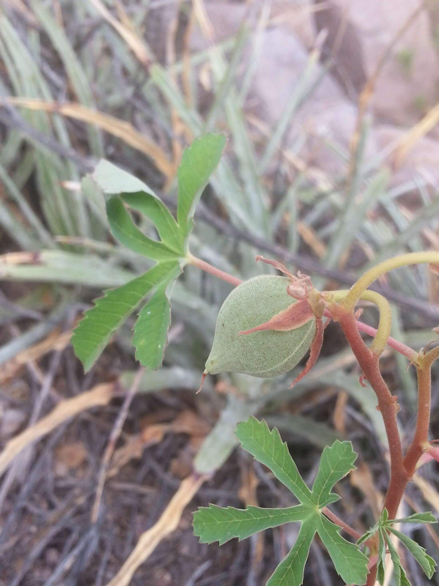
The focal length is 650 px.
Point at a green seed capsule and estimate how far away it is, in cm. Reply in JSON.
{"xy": [260, 343], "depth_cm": 14.6}
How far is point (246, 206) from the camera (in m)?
0.37
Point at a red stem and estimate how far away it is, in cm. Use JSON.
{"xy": [383, 406], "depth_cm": 14.9}
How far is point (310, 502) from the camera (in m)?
0.17
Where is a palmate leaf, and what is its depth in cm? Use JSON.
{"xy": [149, 248], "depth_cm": 18.9}
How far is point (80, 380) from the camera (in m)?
0.38
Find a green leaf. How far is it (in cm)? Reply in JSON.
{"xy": [240, 521], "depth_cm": 16.2}
